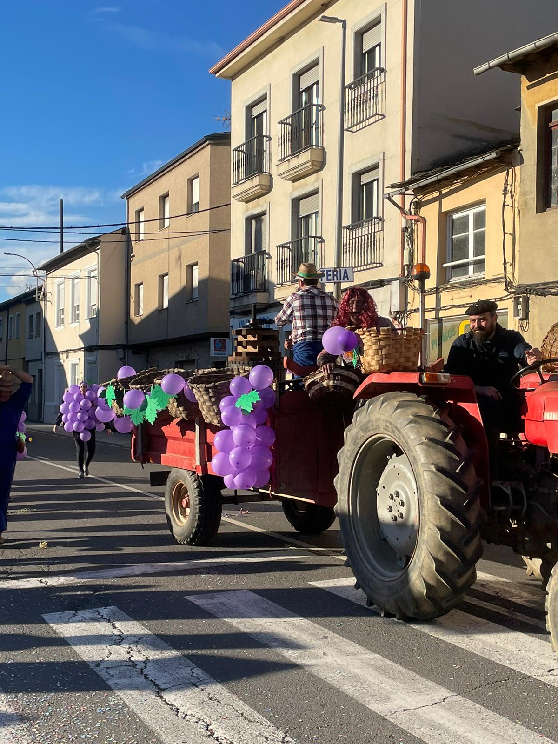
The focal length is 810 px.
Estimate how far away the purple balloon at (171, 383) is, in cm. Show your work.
Edges: (160, 385), (185, 385)
Real size: about 21.3 cm
Size in pixels = 185 - 160 = 25 px
Depth = focal length * real size / size in pixels = 810 * 21.3 / 25 = 690.1 cm
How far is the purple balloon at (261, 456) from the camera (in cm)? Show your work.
Edges: (261, 445), (261, 470)
Real size: about 20.0 cm
Size in pixels = 470 - 445 = 25 px
Depth = focal length * real size / size in pixels = 810 * 20.0 / 25 = 648.0 cm
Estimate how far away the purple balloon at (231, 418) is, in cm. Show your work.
Edges: (231, 406), (231, 427)
Real size: about 17.1 cm
Size in pixels = 427 - 406 = 21 px
Depth = focal length * real size / size in pixels = 810 * 17.1 / 21 = 659.6 cm
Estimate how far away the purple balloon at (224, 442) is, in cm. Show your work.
Edges: (224, 429), (224, 453)
Real size: about 19.4 cm
Size in pixels = 453 - 429 = 24 px
Depth = focal length * real size / size in pixels = 810 * 19.4 / 24 = 654.7 cm
